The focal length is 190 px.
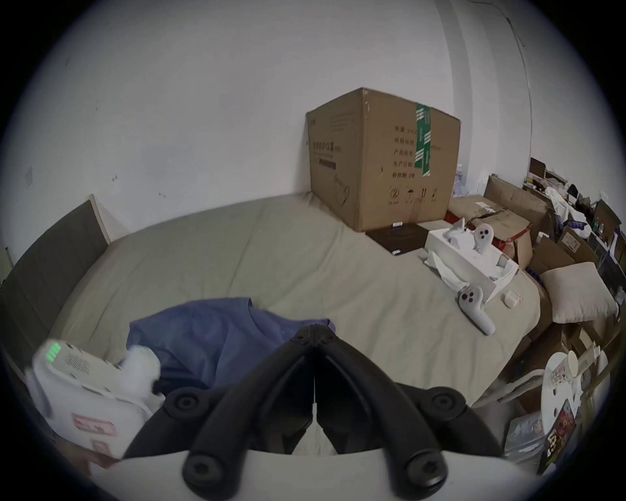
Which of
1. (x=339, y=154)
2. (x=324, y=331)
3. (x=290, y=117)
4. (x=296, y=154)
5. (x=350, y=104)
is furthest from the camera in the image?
(x=296, y=154)

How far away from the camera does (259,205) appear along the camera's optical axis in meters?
0.933

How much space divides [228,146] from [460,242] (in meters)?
1.128

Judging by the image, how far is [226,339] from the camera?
11.37 inches

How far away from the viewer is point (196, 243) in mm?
626

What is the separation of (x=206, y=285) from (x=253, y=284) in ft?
0.442

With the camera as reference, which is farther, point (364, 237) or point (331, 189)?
point (331, 189)

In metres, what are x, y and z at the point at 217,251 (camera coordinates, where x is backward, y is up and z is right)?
(-0.574, -0.001, -0.324)

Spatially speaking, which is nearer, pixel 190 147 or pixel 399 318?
pixel 399 318

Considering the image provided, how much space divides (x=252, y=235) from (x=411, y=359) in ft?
2.000

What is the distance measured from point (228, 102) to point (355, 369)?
45.40 inches

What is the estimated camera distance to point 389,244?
22.29 inches

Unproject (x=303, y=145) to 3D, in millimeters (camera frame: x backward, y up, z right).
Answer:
(-975, 615, -54)

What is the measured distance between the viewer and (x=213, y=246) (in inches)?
23.73

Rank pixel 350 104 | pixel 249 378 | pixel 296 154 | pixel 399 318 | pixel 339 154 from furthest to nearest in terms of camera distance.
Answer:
pixel 296 154 > pixel 339 154 > pixel 350 104 > pixel 399 318 > pixel 249 378

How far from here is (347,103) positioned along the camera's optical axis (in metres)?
0.486

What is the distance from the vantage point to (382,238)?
59.7 cm

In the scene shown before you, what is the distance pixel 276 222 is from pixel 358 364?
70.7 cm

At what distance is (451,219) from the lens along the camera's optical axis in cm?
73.1

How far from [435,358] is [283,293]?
13.58 inches

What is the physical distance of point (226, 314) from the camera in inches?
13.57

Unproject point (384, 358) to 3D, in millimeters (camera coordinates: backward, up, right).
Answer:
(-271, -186, 124)
